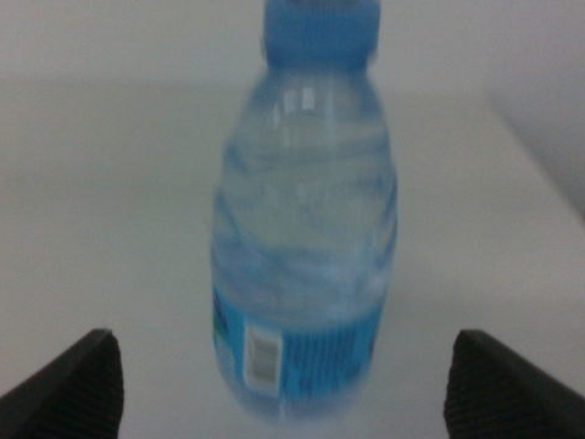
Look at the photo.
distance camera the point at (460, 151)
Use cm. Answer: 43.9
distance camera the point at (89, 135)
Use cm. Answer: 42.9
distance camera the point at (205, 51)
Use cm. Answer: 48.5
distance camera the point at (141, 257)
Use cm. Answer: 30.5
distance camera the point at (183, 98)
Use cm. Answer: 50.6
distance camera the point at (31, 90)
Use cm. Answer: 50.2
